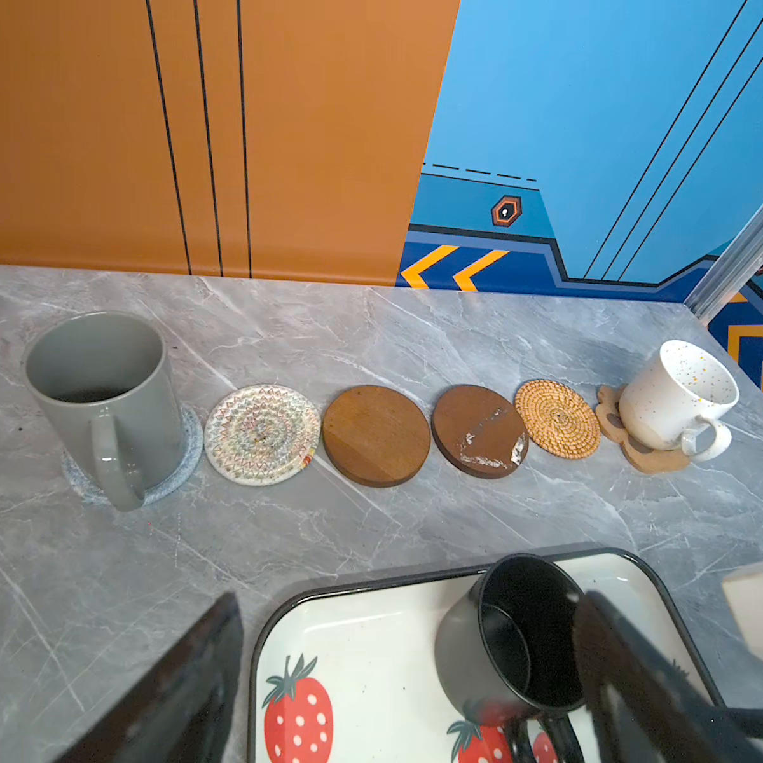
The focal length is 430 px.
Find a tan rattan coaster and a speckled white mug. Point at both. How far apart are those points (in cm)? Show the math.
Tan rattan coaster: at (560, 419), depth ≈ 51.0 cm
Speckled white mug: at (678, 395), depth ≈ 44.9 cm
Offset across the image ≈ 10.7 cm
Depth offset = 51.0 - 44.9 = 6.1 cm
Distance = √(offset across the image² + depth offset²) = √(10.7² + 6.1²) = 12.3 cm
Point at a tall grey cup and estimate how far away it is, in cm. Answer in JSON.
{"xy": [98, 374], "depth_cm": 32.4}
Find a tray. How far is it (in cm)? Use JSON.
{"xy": [360, 631], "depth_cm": 32.1}
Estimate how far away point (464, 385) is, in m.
0.517
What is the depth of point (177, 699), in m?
0.068
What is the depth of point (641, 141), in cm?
56.4
